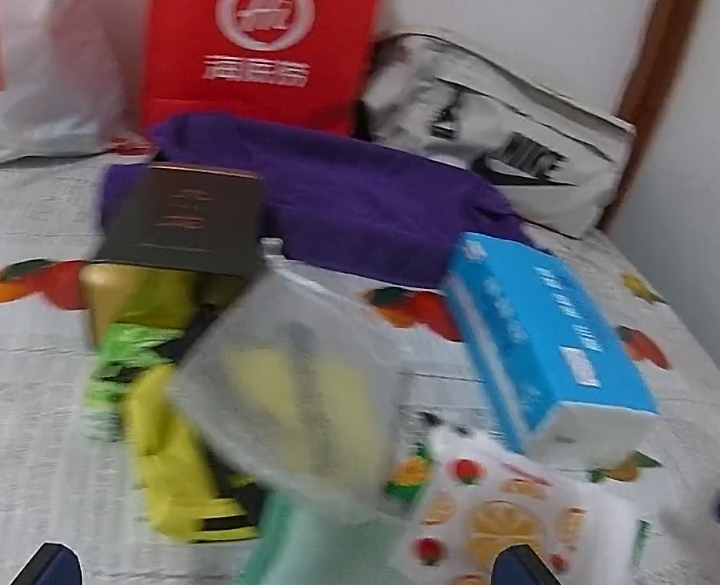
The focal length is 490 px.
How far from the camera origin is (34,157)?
0.399m

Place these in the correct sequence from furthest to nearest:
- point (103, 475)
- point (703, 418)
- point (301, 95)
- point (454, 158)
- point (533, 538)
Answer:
point (454, 158) → point (301, 95) → point (703, 418) → point (103, 475) → point (533, 538)

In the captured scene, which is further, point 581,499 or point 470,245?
point 470,245

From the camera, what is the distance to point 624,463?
0.913ft

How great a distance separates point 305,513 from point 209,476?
3.9cm

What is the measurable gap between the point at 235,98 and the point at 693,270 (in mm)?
682

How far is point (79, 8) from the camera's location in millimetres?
335

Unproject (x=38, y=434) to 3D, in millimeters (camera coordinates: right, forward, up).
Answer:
(-143, 179, -57)

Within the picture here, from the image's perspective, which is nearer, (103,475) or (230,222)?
(103,475)

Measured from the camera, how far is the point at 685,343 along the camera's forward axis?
0.481 meters

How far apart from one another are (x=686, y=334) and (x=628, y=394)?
371mm

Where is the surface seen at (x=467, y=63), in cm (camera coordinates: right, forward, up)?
(12.4, 49.6, 25.8)

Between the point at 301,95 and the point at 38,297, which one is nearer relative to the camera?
the point at 38,297

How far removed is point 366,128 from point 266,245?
0.379m

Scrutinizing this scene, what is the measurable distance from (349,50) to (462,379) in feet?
1.195

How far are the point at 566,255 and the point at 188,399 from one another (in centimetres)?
48.5

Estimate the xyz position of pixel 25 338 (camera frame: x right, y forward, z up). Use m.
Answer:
(-0.180, 0.222, -0.016)

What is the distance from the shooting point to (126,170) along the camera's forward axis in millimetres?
304

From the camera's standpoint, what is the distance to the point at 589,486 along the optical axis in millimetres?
163

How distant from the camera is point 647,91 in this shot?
26.96 inches

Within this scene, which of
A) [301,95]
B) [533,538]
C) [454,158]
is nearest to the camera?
[533,538]

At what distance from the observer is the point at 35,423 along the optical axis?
0.183 m

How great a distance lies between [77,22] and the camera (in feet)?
1.106
